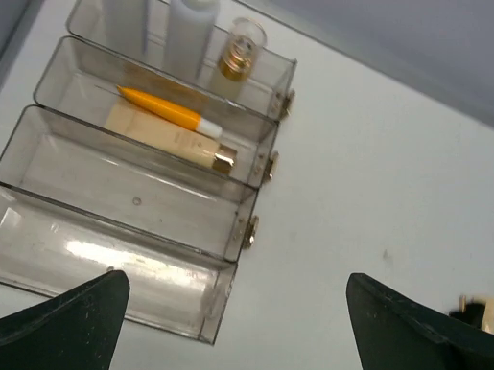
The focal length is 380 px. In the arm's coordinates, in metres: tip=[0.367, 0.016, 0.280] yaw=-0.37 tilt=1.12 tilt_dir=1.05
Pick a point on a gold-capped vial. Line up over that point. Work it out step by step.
Gold-capped vial: pixel (239, 50)
Where the gripper would land: (168, 302)
Gap right in the picture ≈ 0.042 m
Gap up in the picture ≈ 0.233 m
Picture right, in the arm's axes = (cos(yaw), sin(yaw)) = (cos(-0.37), sin(-0.37)) = (0.932, -0.362)
Picture up, in the arm's axes = (-sin(yaw), cos(yaw)) = (0.362, 0.932)
Move = gap right × picture right + gap up × picture up = 0.042 × (0.932, -0.362) + 0.233 × (0.362, 0.932) = (0.123, 0.202) m
Target = tip + move = (0.367, 0.016) + (0.123, 0.202) = (0.490, 0.218) m
Length of the move = √(0.123² + 0.202²) = 0.237 m
Already lined up (within 0.02 m)? 0.237 ≥ 0.02, so no
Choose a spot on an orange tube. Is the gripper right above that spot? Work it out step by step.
Orange tube: pixel (165, 105)
Where the gripper would land: (168, 302)
Gap right in the picture ≈ -0.018 m
Gap up in the picture ≈ 0.202 m
Picture right, in the arm's axes = (cos(yaw), sin(yaw)) = (cos(-0.37), sin(-0.37)) = (0.932, -0.362)
Picture up, in the arm's axes = (-sin(yaw), cos(yaw)) = (0.362, 0.932)
Move = gap right × picture right + gap up × picture up = -0.018 × (0.932, -0.362) + 0.202 × (0.362, 0.932) = (0.056, 0.195) m
Target = tip + move = (0.367, 0.016) + (0.056, 0.195) = (0.423, 0.211) m
Length of the move = √(0.056² + 0.195²) = 0.203 m
Lined up (within 0.02 m)? 0.203 ≥ 0.02, so no
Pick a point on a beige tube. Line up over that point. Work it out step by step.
Beige tube: pixel (168, 139)
Where the gripper would land: (168, 302)
Gap right in the picture ≈ -0.013 m
Gap up in the picture ≈ 0.168 m
Picture right, in the arm's axes = (cos(yaw), sin(yaw)) = (cos(-0.37), sin(-0.37)) = (0.932, -0.362)
Picture up, in the arm's axes = (-sin(yaw), cos(yaw)) = (0.362, 0.932)
Move = gap right × picture right + gap up × picture up = -0.013 × (0.932, -0.362) + 0.168 × (0.362, 0.932) = (0.049, 0.161) m
Target = tip + move = (0.367, 0.016) + (0.049, 0.161) = (0.416, 0.177) m
Length of the move = √(0.049² + 0.161²) = 0.168 m
Already lined up (within 0.02 m)? 0.168 ≥ 0.02, so no
